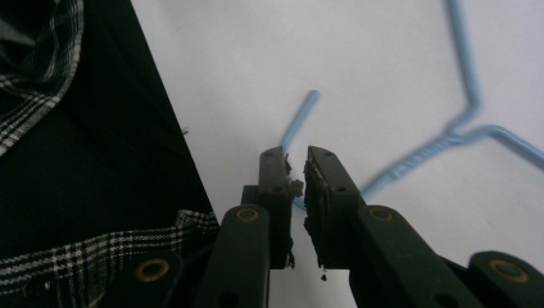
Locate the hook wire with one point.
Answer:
(452, 137)

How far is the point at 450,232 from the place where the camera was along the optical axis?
130mm

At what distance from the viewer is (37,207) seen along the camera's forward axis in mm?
163

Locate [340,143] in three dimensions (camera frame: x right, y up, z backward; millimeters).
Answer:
(34, 5, -139)

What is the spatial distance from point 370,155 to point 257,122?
0.193 ft

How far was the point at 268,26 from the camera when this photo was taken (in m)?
0.147

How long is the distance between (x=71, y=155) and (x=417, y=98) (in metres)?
0.209

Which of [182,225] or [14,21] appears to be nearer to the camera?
[182,225]

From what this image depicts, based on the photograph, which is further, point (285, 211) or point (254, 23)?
point (254, 23)

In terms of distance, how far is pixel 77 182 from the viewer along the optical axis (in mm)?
175

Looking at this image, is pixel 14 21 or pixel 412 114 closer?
pixel 412 114

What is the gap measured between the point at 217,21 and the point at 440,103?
0.122 meters

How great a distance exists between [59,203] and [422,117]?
0.209 m

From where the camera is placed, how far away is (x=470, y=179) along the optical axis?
13.1 cm

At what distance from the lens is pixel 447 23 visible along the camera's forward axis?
0.448 feet

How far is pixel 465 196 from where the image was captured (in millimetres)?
131

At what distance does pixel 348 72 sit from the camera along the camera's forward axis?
14.1cm

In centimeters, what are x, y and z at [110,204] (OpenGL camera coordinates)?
(-10.4, -3.3, -17.9)
